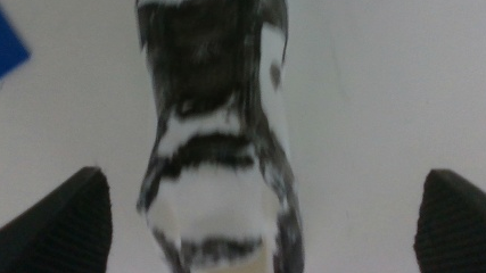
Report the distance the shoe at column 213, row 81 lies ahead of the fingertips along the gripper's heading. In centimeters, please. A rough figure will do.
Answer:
Approx. 4 centimeters
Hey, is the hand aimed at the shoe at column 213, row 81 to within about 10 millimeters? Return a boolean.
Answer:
False
